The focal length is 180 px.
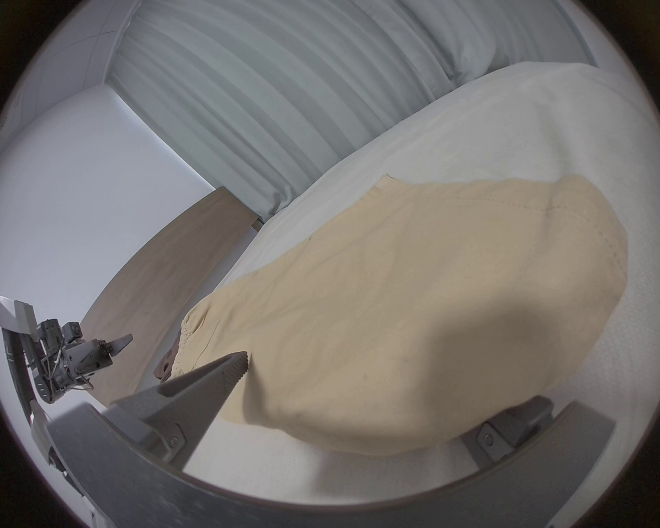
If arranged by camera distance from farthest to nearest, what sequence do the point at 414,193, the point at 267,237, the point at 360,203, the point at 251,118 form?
1. the point at 251,118
2. the point at 267,237
3. the point at 360,203
4. the point at 414,193

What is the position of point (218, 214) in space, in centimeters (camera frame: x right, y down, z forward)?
(-76.7, -34.5, 109.0)

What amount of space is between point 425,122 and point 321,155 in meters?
0.725

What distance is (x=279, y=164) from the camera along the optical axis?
103.5cm

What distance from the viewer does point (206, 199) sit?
3.469 feet

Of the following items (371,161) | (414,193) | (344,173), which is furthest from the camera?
(344,173)

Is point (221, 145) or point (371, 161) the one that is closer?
point (371, 161)

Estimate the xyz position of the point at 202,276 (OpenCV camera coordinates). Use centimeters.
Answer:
(-72.3, 6.6, 88.5)

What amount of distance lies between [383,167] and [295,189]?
966mm

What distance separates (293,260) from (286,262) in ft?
0.045

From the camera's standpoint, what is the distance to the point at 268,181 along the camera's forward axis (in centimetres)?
111.8

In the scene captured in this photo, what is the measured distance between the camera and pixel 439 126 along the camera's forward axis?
0.836 ft

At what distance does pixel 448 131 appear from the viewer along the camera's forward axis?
0.693 feet

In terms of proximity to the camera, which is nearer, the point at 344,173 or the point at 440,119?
the point at 440,119

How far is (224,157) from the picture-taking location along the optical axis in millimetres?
999

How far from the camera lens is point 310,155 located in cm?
95.8

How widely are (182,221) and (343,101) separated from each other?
1152 mm

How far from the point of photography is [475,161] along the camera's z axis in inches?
4.77

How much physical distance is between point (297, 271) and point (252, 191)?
1221mm

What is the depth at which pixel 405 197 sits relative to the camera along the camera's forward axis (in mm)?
146

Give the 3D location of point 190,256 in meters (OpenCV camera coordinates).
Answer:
(-0.802, -0.046, 0.867)

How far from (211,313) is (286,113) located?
1.074 m
